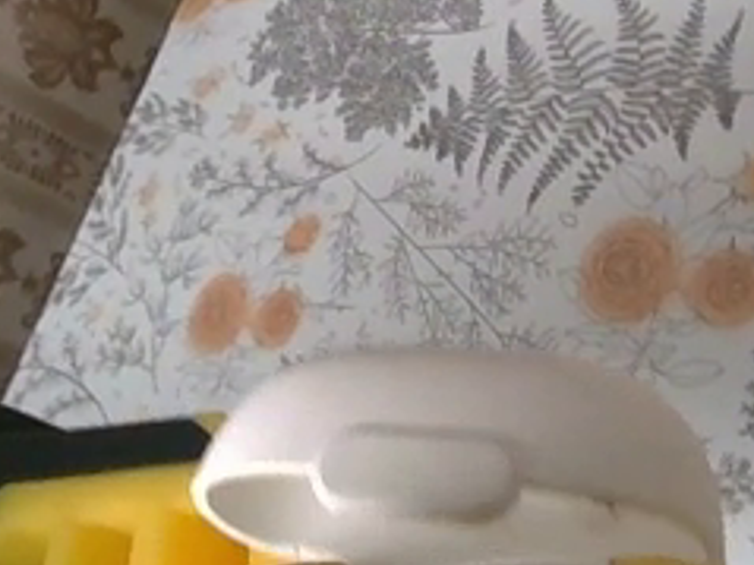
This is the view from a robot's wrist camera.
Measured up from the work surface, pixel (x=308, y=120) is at 0 in.
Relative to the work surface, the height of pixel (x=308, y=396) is 11 in.
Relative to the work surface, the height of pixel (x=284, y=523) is 11 in.
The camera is 14 in above the work surface.
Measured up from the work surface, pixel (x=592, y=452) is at 11 in.
